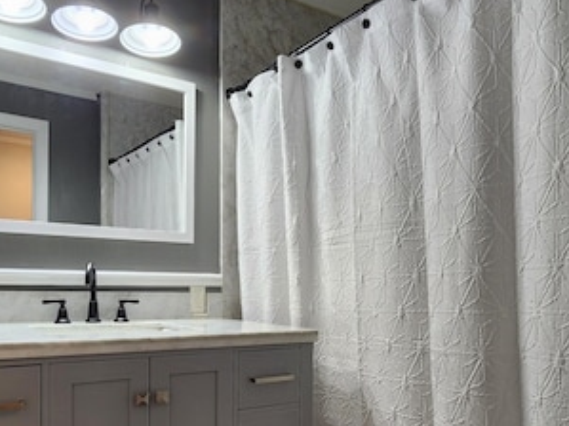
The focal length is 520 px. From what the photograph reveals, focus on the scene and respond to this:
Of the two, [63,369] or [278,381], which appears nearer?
[63,369]

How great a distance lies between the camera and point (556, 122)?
4.08 feet

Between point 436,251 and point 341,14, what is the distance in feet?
5.62

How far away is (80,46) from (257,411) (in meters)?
1.46

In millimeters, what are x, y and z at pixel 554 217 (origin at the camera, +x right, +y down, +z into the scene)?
(567, 26, 1220)

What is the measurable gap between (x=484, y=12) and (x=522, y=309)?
716mm

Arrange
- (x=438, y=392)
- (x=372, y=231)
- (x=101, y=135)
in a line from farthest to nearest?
(x=101, y=135)
(x=372, y=231)
(x=438, y=392)

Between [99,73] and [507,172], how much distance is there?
4.68ft

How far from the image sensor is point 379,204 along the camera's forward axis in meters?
1.62

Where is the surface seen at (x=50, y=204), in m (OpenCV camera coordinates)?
(-0.83, -0.03, 1.77)

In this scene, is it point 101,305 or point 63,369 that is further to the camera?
point 101,305

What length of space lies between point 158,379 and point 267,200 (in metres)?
0.95

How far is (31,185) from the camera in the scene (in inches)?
68.7

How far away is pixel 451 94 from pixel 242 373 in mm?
916

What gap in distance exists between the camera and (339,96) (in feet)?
6.05

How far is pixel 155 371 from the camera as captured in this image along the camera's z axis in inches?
49.2

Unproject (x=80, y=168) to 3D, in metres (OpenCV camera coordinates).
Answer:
(-0.75, -0.16, 1.86)

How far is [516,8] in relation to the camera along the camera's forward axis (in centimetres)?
136

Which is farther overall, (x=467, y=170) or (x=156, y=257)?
(x=156, y=257)

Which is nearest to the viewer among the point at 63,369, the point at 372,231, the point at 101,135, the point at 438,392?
the point at 63,369

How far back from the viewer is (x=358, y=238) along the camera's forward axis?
1664mm

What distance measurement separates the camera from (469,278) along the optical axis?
134 centimetres

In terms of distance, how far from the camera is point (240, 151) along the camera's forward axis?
7.28 feet
